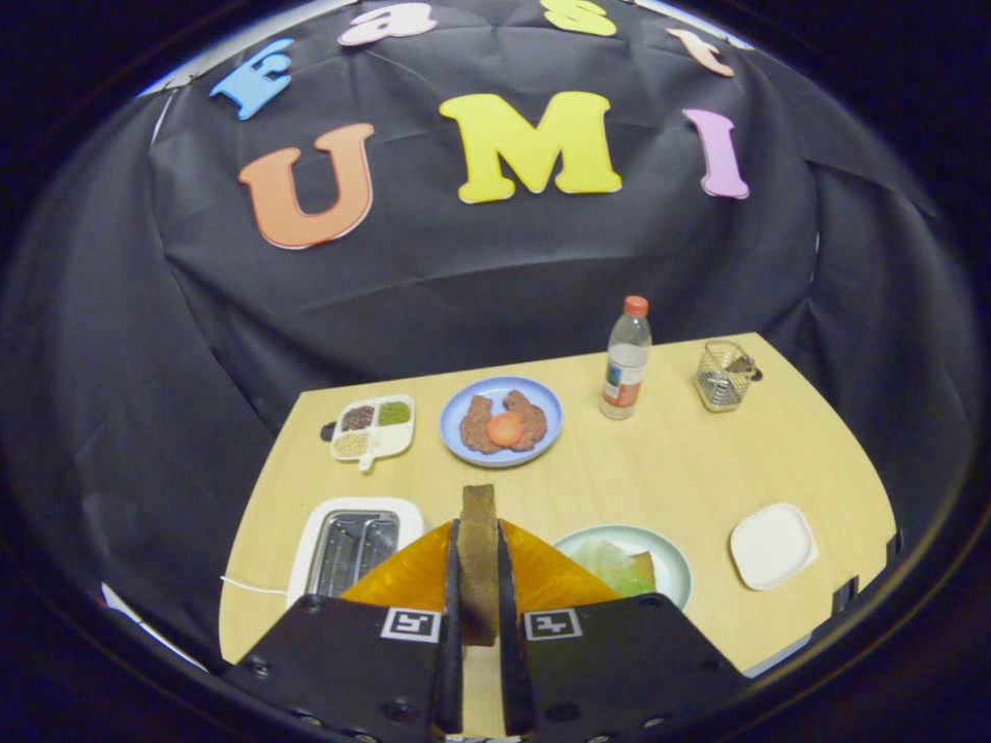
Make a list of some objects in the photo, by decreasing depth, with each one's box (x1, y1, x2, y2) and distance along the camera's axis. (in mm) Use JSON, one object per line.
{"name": "blue plate", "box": [439, 376, 564, 467], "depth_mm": 621}
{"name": "brown meat piece", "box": [503, 390, 547, 452], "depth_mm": 544}
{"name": "brown meat piece", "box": [460, 395, 503, 454], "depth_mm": 544}
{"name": "white compartment tray", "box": [331, 394, 417, 472], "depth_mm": 541}
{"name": "colorful letter", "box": [238, 123, 374, 250], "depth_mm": 537}
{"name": "red tomato slice", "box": [487, 411, 523, 447], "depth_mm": 519}
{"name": "wire basket", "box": [696, 341, 757, 412], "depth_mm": 444}
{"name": "clear plastic bottle", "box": [600, 295, 651, 419], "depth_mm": 430}
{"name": "light green plate", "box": [553, 524, 693, 610], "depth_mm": 271}

